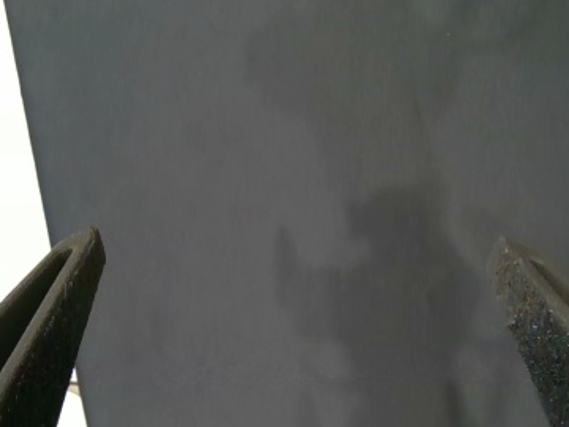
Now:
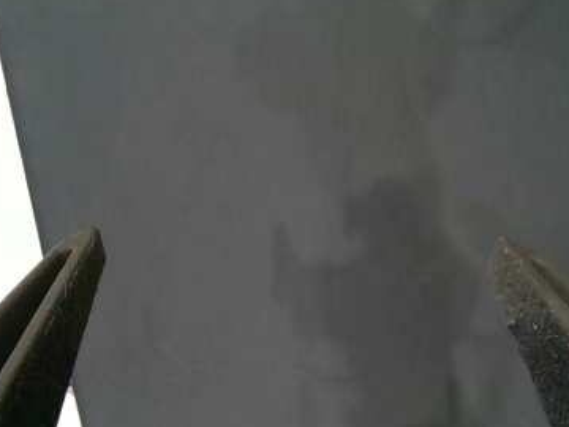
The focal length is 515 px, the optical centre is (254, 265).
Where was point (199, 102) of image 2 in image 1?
[211, 105]
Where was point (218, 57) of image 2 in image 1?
[230, 61]
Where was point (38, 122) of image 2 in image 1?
[50, 122]
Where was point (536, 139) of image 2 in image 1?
[544, 149]
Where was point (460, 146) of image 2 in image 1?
[468, 154]
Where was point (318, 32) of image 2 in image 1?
[330, 39]
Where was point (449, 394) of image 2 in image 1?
[453, 400]
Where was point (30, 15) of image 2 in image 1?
[45, 16]
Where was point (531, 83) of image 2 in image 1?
[540, 93]
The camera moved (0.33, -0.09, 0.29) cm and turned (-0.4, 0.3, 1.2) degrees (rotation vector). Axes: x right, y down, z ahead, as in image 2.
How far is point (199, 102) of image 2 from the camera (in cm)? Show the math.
Same point in image 1: (211, 105)
Lens distortion: small
With the camera's turn undone = (211, 105) rotated by (0.4, -0.3, -1.2) degrees = (205, 102)
Parallax in x = 205 - 199 = 6 px, too small to triangulate
Depth: about 34.0 cm
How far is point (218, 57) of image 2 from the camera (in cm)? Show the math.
Same point in image 1: (230, 61)
Lens distortion: small
With the camera's turn undone = (230, 61) rotated by (0.4, -0.3, -1.2) degrees = (223, 57)
Parallax in x = 223 - 218 = 5 px, too small to triangulate
Depth: about 33.2 cm
